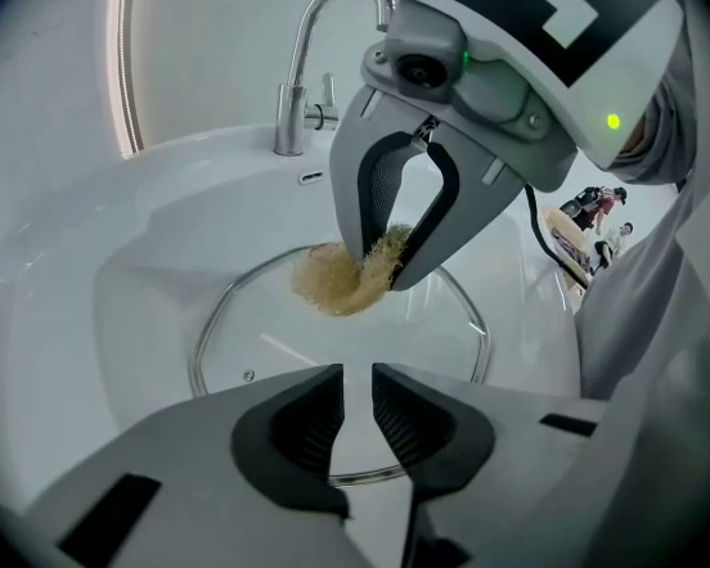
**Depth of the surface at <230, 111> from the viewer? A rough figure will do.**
Roughly 27 centimeters

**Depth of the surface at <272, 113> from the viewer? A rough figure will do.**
Roughly 33 centimeters

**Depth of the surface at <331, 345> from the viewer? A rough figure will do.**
Roughly 24 centimeters

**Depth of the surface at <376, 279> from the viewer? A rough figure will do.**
Roughly 12 centimeters

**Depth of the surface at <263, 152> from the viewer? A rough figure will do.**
Roughly 25 centimeters

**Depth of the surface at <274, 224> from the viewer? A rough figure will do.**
Roughly 27 centimeters

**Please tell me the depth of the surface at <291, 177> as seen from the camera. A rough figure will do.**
Roughly 25 centimeters

